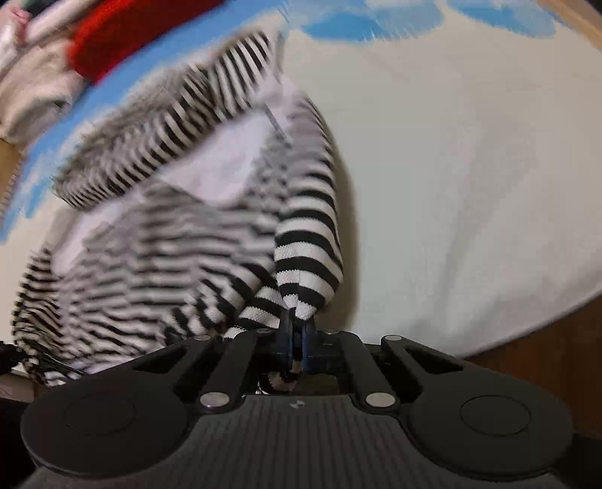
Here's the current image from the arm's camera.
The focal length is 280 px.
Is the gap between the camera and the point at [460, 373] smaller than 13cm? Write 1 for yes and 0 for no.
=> 1
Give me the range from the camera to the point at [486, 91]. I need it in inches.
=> 9.2
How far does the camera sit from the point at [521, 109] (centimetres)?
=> 21.2
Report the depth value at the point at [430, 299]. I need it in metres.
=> 0.189
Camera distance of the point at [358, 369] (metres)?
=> 0.072
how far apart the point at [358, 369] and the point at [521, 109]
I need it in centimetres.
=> 33.4
